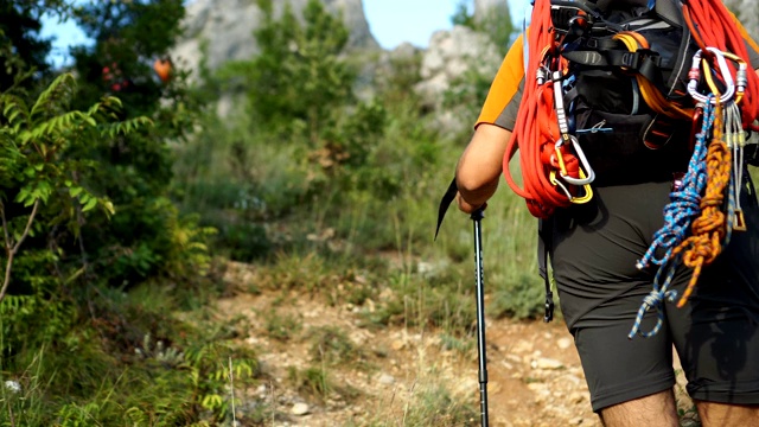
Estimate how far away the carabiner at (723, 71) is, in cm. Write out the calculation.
Edge pixels: (687, 84), (745, 84)
True size ≈ 15.1 cm
Size in the image = 745 - 687 = 58 px
Focal length ≈ 820 px
Depth = focal length * true size / size in the image = 820 * 15.1 / 58 = 213.5 cm
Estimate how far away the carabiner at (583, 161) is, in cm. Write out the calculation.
Edge pixels: (558, 139), (582, 185)
True size ≈ 14.1 cm
Size in the image = sqrt((582 - 558)^2 + (185 - 139)^2) = 52 px
Depth = focal length * true size / size in the image = 820 * 14.1 / 52 = 222.3 cm
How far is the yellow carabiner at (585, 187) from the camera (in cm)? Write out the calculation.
Edge pixels: (582, 169), (573, 203)
True size ≈ 9.6 cm
Size in the image = sqrt((582 - 573)^2 + (203 - 169)^2) = 35 px
Depth = focal length * true size / size in the image = 820 * 9.6 / 35 = 224.9 cm
